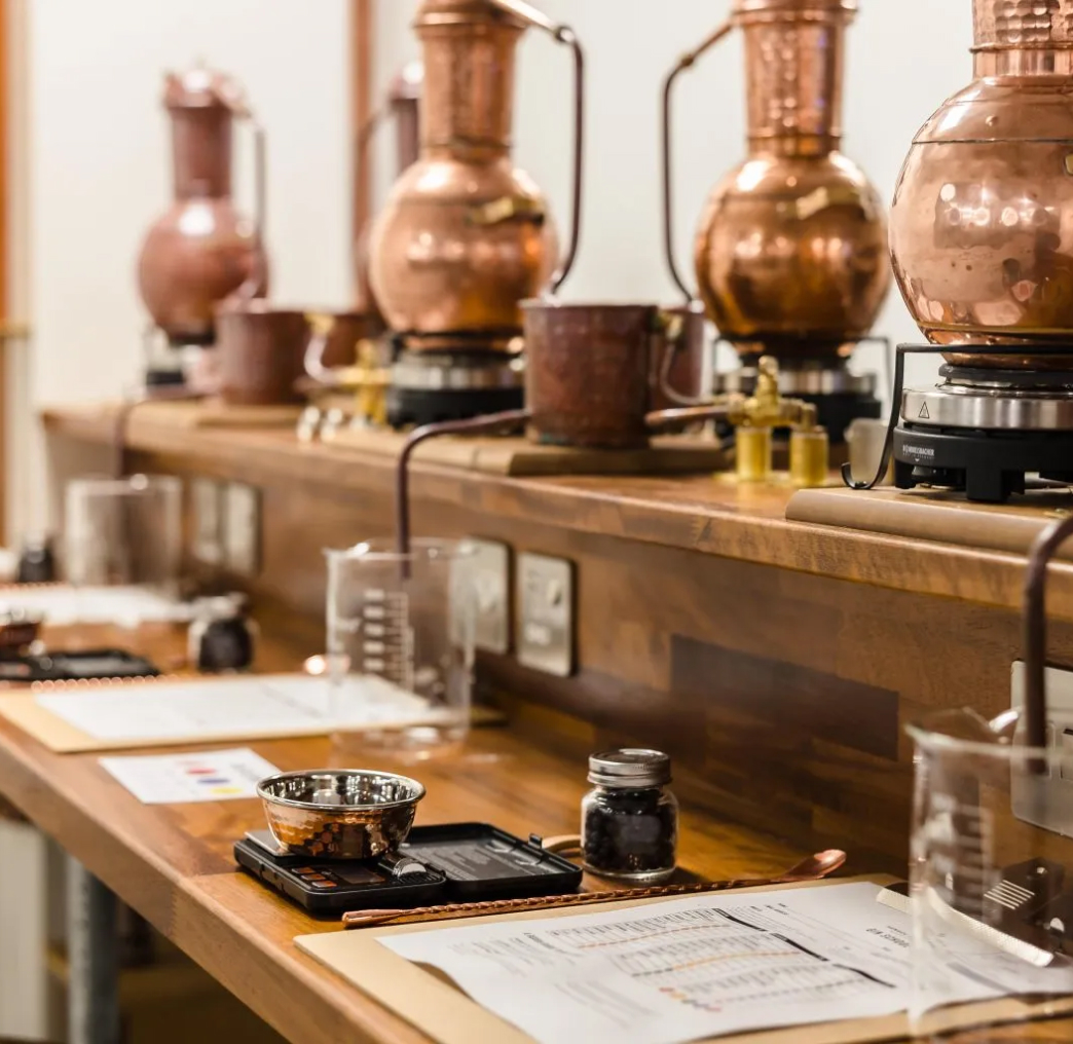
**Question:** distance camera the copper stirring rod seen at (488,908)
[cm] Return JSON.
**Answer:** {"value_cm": 168}

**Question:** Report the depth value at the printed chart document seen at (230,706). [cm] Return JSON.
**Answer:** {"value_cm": 223}

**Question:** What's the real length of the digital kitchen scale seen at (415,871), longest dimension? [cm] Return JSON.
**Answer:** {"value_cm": 19}

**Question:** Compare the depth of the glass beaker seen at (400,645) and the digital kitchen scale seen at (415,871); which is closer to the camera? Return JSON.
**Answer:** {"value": "digital kitchen scale"}

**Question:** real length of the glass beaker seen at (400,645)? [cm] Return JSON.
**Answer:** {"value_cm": 14}

